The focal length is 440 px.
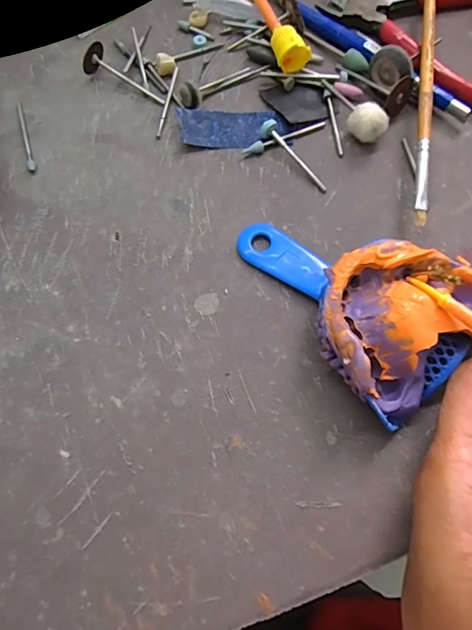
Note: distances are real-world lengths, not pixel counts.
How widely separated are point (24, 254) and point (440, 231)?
0.659 feet

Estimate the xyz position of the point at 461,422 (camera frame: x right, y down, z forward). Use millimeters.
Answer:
(79, 38, 154)

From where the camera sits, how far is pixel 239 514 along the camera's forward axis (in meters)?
0.17

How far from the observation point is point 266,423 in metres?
0.19

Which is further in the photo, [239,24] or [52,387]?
[239,24]

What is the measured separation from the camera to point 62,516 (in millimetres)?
174

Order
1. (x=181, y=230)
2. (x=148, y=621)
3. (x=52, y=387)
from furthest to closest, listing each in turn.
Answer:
(x=181, y=230) → (x=52, y=387) → (x=148, y=621)

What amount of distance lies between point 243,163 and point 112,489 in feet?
0.54

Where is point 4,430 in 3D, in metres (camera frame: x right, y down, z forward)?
(-0.096, 0.048, 0.182)

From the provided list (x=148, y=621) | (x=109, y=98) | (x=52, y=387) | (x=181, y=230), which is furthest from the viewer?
(x=109, y=98)

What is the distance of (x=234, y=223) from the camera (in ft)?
0.70

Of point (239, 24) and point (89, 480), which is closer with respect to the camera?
point (89, 480)

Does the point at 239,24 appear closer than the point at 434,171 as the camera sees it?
No

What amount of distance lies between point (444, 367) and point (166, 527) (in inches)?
5.05

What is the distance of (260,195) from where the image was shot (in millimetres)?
220

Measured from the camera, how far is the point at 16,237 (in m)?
0.21

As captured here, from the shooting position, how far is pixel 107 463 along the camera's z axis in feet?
0.59

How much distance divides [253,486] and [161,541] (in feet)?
0.14

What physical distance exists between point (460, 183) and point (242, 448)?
0.17 meters

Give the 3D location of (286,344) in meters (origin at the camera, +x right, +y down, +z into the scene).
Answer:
(0.023, 0.013, 0.196)

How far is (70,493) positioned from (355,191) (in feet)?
0.62

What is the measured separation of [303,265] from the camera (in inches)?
7.98

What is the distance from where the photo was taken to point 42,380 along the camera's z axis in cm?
19.0
